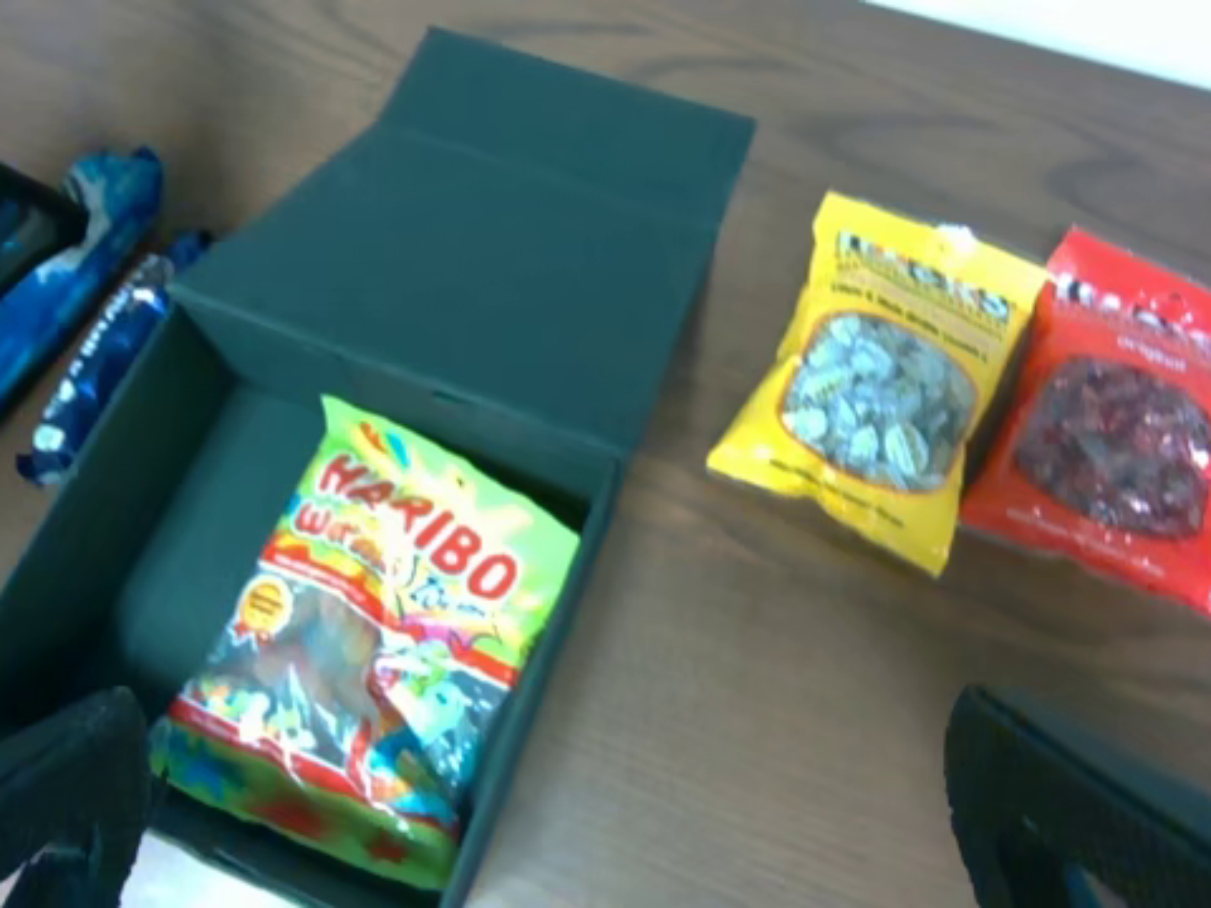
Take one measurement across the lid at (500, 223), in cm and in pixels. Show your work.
Real size ≈ 20.2 cm
Opposite edges: (326, 164), (698, 291)
Apparent size = √((698 − 326)² + (291 − 164)²) = 393 px
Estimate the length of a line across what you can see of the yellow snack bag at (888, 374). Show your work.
Real size ≈ 9.3 cm
Opposite edges: (790, 330), (981, 416)
Apparent size = √((981 − 790)² + (416 − 330)²) = 209 px
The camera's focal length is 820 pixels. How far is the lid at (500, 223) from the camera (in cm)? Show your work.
Depth = focal length × real size / apparent size = 820 × 20.2 / 393 = 42.1 cm
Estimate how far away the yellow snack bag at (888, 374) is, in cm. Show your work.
Depth = focal length × real size / apparent size = 820 × 9.3 / 209 = 36.5 cm
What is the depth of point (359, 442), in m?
0.384
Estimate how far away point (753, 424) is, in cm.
37.1
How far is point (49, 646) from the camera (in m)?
0.334
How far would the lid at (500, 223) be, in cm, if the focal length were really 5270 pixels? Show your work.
Depth = focal length × real size / apparent size = 5270 × 20.2 / 393 = 270.9 cm
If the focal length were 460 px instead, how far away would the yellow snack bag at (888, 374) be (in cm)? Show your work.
Depth = focal length × real size / apparent size = 460 × 9.3 / 209 = 20.5 cm
